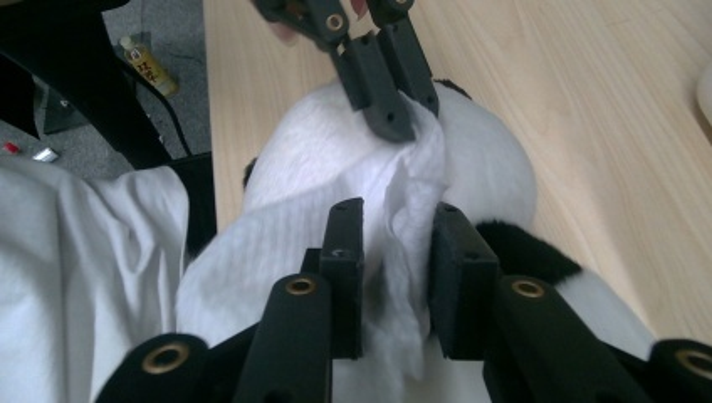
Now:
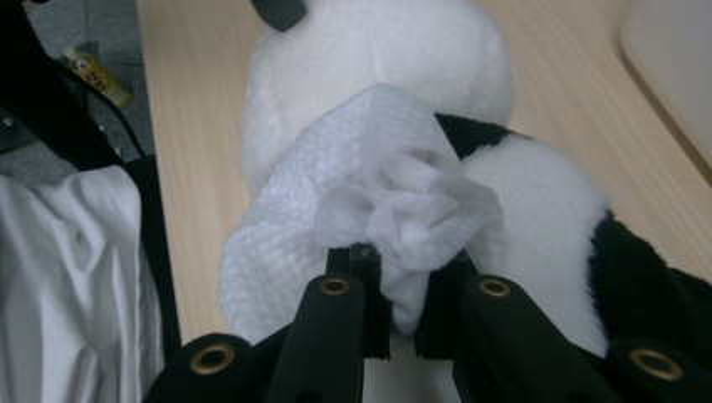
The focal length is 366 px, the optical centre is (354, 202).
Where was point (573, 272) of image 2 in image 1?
hidden
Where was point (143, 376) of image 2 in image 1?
hidden
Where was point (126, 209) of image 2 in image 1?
[175, 211]
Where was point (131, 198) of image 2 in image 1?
[180, 201]
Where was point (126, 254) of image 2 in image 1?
[172, 258]
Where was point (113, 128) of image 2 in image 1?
[158, 116]
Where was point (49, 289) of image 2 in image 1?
[103, 288]
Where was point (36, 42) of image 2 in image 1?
[107, 46]
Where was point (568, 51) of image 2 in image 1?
[637, 100]
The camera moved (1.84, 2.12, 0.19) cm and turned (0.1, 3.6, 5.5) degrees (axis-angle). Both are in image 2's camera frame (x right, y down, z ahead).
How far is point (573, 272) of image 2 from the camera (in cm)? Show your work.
In image 1: hidden, so can't triangulate
Estimated depth: about 9.5 cm
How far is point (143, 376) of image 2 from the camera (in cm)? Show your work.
In image 1: hidden, so can't triangulate
Estimated depth: about 27.0 cm
